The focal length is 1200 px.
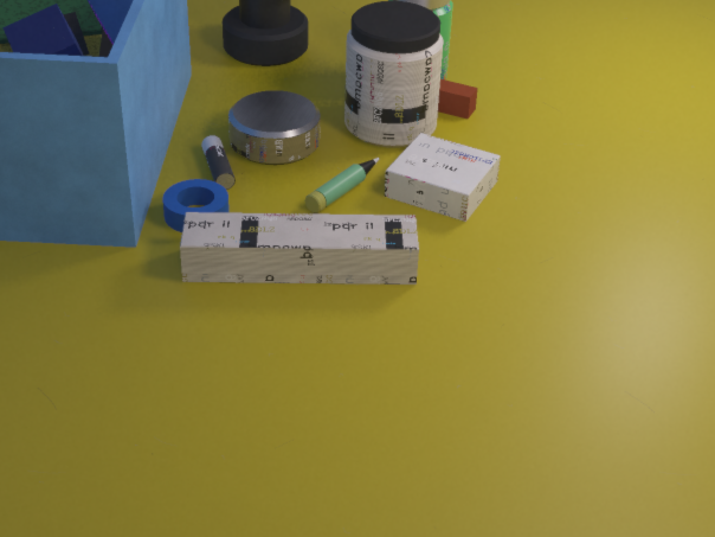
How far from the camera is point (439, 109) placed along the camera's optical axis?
118.8cm

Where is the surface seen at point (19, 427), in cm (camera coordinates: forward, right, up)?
(82.9, -23.3, -10.9)

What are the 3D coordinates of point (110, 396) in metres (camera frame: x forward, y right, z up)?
(0.856, -0.176, -0.091)

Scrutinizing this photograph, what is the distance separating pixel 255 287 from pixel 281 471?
19.9 centimetres

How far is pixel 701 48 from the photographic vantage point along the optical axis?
4.332ft

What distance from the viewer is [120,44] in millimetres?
918

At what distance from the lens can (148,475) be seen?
797mm

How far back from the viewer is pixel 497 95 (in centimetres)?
122.1

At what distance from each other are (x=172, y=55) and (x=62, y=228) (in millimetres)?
223

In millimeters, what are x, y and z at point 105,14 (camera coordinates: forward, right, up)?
(1189, -249, 251)

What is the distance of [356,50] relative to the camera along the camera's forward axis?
3.564 ft

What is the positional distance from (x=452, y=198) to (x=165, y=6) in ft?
1.018

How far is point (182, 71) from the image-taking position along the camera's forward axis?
118.3 cm

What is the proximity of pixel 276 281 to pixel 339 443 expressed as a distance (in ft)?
0.604

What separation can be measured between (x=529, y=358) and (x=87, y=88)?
39.2cm

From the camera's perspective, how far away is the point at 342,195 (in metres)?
1.060

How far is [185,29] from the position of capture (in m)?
1.184
